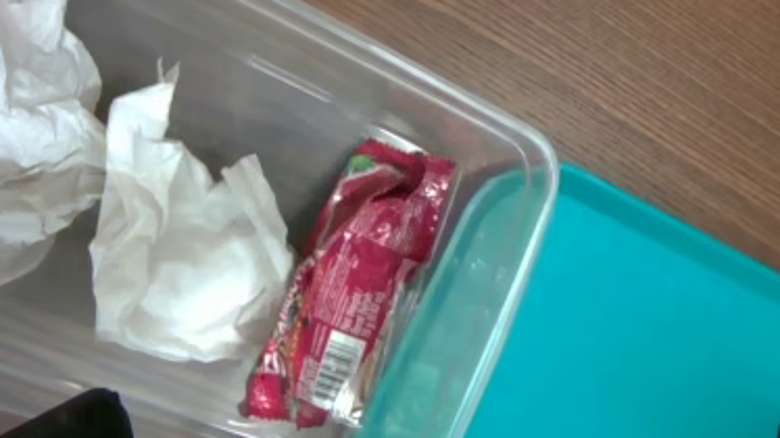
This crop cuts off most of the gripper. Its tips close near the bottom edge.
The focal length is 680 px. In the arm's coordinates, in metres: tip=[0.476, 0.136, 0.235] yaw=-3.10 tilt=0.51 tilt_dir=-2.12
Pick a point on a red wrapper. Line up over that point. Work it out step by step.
Red wrapper: at (376, 228)
Spot straight below the gripper: (310, 248)
Gap right in the image ≈ 0.029 m
Gap up in the image ≈ 0.008 m
Image right, in the arm's axes = (cos(yaw), sin(yaw)) = (cos(-3.10), sin(-3.10)) = (-0.999, -0.042)
Image up, in the arm's axes = (-sin(yaw), cos(yaw)) = (0.042, -0.999)
Move = gap right × image right + gap up × image up = 0.029 × (-0.999, -0.042) + 0.008 × (0.042, -0.999) = (-0.029, -0.009) m
Goal = tip + move = (0.476, 0.136) + (-0.029, -0.009) = (0.447, 0.127) m
Distance to move = √((-0.029)² + (-0.009)²) = 0.030 m
Lined up to begin with (within 0.02 m)? 0.030 ≥ 0.02, so no
